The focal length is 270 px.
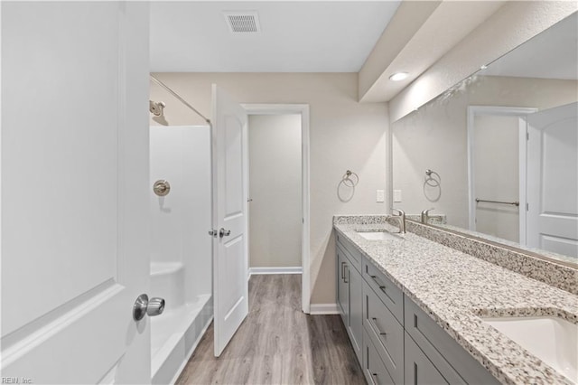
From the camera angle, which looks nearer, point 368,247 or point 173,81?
point 368,247

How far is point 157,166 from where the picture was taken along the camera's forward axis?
8.30 ft

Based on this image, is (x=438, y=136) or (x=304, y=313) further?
(x=304, y=313)

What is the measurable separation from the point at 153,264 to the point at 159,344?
2.64 ft

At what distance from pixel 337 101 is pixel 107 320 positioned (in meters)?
2.62

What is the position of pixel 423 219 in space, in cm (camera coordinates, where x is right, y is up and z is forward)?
(109, -22, 216)

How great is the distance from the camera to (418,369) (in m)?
0.98

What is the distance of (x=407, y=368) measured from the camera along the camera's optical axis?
1.06 meters

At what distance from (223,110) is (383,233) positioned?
175cm

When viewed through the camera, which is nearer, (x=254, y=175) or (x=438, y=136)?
(x=438, y=136)

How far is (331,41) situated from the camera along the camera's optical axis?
7.04 feet

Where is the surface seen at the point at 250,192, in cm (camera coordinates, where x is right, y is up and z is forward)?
(-57, 1, 391)

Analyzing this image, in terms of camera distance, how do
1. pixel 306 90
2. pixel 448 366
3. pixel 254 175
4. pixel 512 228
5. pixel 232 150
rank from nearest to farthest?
pixel 448 366 → pixel 512 228 → pixel 232 150 → pixel 306 90 → pixel 254 175

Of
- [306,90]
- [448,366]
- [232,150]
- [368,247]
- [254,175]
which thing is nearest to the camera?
[448,366]

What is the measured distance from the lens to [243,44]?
2189 mm

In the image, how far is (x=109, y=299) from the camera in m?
0.56

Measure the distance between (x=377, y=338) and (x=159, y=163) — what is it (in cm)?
230

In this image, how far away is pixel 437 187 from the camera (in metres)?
1.97

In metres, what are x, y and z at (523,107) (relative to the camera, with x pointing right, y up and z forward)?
(1.05, 0.38, 1.19)

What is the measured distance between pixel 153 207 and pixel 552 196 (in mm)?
2786

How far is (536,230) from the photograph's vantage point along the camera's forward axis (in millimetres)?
1164

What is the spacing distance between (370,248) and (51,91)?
1.61 m

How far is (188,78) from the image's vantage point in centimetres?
268
